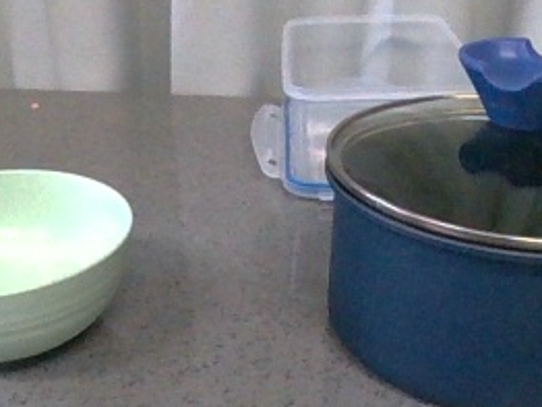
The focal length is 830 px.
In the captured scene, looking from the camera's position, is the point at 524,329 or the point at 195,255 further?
the point at 195,255

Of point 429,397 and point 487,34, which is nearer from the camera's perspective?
point 429,397

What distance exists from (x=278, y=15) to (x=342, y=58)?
0.224ft

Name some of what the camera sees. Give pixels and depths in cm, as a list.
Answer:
- dark blue lidded pot (516,259): 30.8 cm

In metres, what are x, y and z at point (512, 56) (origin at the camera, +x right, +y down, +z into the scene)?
(0.105, -0.063, 0.373)

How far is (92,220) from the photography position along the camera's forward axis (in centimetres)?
42.9

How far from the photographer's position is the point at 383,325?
1.174 feet

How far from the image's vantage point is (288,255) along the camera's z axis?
1.588 ft

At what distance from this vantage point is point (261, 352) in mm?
391

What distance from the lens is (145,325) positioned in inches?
16.22

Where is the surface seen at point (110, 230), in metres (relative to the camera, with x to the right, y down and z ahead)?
(-0.081, 0.014, 0.412)

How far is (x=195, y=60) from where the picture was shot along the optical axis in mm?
753

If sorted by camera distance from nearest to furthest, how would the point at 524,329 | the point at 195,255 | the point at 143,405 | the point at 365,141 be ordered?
the point at 524,329 → the point at 143,405 → the point at 365,141 → the point at 195,255

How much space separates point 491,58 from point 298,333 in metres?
0.15

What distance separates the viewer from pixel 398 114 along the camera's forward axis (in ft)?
1.41

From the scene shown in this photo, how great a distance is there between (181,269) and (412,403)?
6.48 inches

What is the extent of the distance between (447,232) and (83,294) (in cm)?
15.8

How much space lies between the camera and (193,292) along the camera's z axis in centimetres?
44.1
